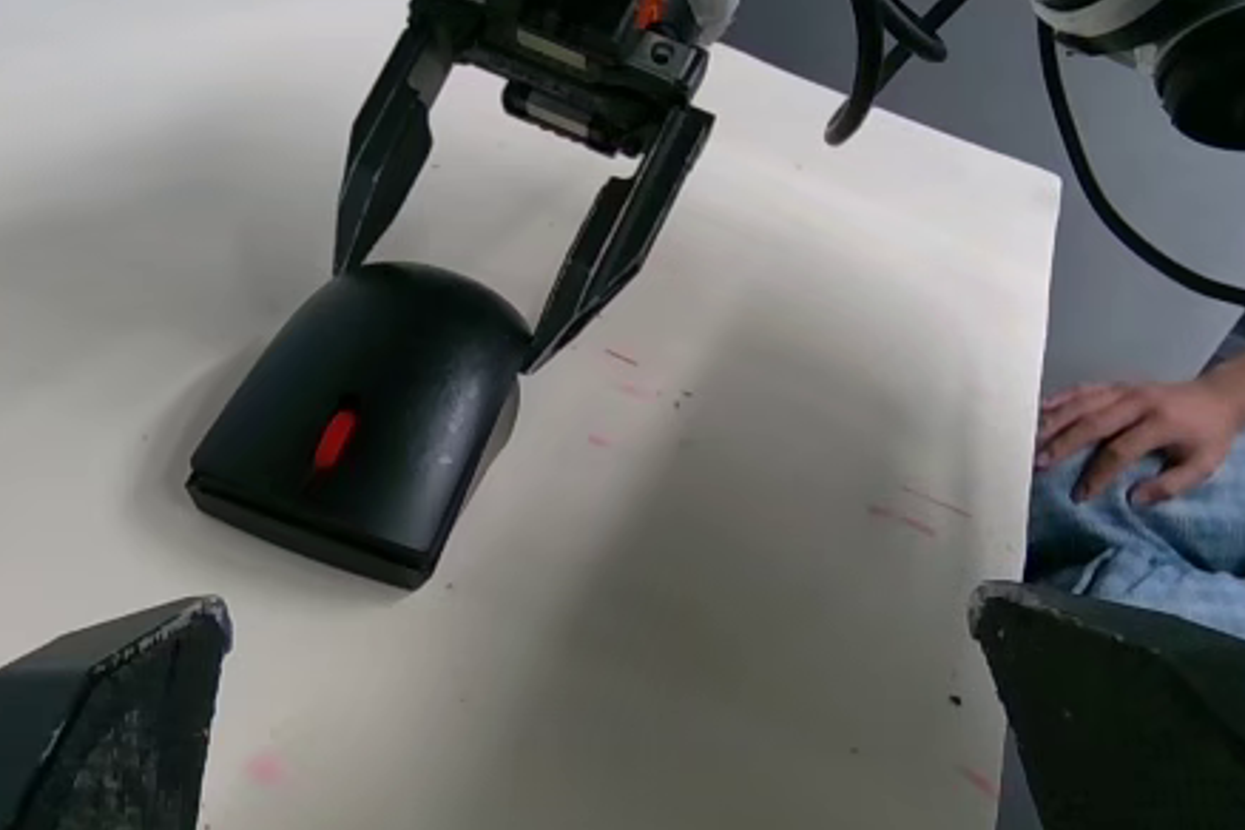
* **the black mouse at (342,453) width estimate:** 6 centimeters
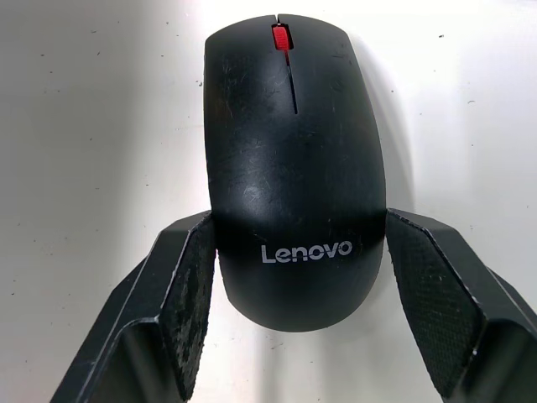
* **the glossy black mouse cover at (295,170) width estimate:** 6 centimeters
